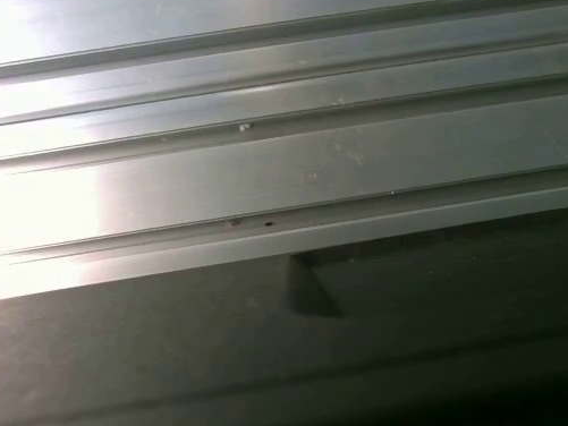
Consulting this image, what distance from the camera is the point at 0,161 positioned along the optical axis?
0.20 meters

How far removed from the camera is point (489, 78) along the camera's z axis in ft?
0.64

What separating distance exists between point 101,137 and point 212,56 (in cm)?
6.1

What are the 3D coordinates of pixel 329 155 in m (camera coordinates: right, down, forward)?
(0.020, -0.026, 0.202)

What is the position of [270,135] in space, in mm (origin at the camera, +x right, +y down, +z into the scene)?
(-6, -35, 201)

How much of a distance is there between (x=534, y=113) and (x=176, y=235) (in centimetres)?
17.4

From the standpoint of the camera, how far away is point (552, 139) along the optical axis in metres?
0.20

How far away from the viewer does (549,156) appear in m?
0.20

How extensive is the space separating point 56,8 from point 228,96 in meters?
0.08

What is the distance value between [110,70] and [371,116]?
11.7 cm

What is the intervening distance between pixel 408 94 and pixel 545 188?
8.3 centimetres

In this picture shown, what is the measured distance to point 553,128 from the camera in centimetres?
20.2

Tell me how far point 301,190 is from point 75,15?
0.12 meters

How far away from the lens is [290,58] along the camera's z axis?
0.648 feet

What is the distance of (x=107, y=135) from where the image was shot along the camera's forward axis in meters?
0.20

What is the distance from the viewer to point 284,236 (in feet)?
0.70

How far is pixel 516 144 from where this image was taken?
20.2 centimetres

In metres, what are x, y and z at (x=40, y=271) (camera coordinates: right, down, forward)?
(-0.112, 0.027, 0.211)
